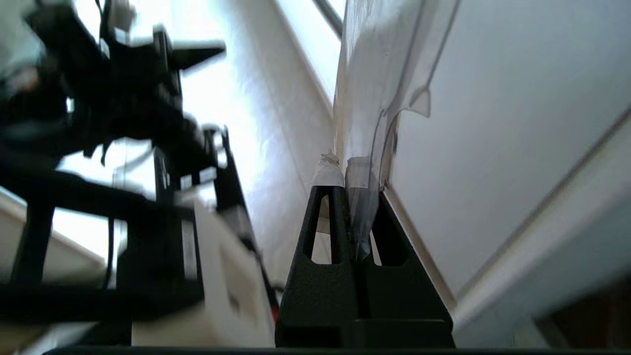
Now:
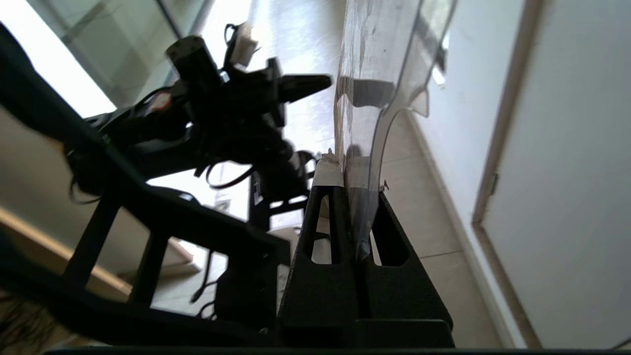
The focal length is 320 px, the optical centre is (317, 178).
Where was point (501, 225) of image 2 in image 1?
[404, 180]
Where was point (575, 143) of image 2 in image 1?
[451, 99]
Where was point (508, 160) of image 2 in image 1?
[404, 121]
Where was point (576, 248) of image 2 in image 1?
[459, 188]
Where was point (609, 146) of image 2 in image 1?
[473, 98]
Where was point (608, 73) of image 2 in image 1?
[467, 36]
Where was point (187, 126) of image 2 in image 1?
[66, 103]
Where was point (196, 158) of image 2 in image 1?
[84, 137]
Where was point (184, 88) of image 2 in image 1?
[54, 60]
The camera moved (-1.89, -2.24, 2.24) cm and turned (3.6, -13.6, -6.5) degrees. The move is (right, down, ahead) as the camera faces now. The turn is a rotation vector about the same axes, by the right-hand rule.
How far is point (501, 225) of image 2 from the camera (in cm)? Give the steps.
In image 1: (404, 180)
Lens distortion: small
Corrected for the turn = (404, 180) rotated by (-3.6, 13.6, 6.5) degrees = (491, 217)
Disparity in x = 491 - 501 = -10 px
Pixels from centre = 491 - 317 = 174 px
Depth = (focal length * move right - pixels from centre * move ahead) / disparity = (320 * (-1.89) - 174 * 2.24) / (-10) = (-604.8 - 389.76) / (-10) = -994.56 / (-10) = 99.5 cm
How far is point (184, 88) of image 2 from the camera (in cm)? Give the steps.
In image 1: (54, 60)
Lens distortion: small
Corrected for the turn = (54, 60) rotated by (-3.6, 13.6, 6.5) degrees = (177, 76)
Disparity in y = 76 - 88 = -12 px
Pixels from centre = 76 - 178 = -102 px
Depth = (focal length * move down - pixels from centre * move ahead) / disparity = (320 * (-2.24) - (-102) * 2.24) / (-12) = (-716.8 - (-228.48)) / (-12) = -488.32 / (-12) = 40.7 cm
